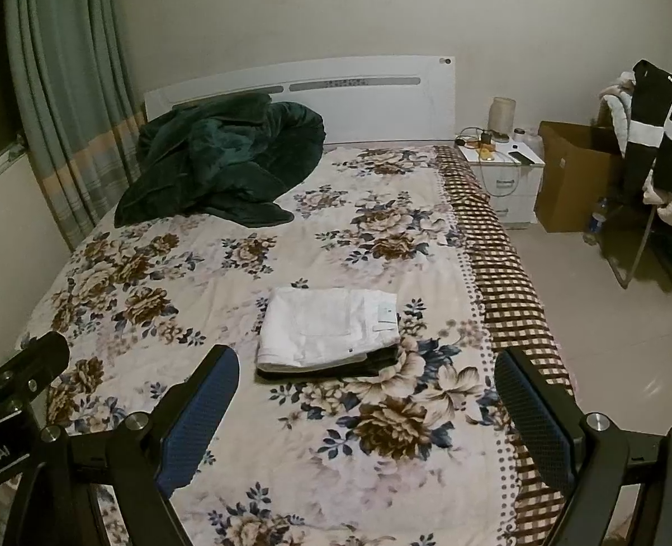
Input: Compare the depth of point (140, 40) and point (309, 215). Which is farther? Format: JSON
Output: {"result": "point (140, 40)"}
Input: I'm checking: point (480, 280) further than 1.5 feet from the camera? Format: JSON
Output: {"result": true}
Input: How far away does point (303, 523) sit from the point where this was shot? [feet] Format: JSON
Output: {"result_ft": 1.8}
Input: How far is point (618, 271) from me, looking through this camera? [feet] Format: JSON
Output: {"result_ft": 5.3}
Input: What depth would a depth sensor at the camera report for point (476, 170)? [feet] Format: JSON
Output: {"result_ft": 5.4}
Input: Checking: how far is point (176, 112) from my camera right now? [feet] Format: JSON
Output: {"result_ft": 5.8}
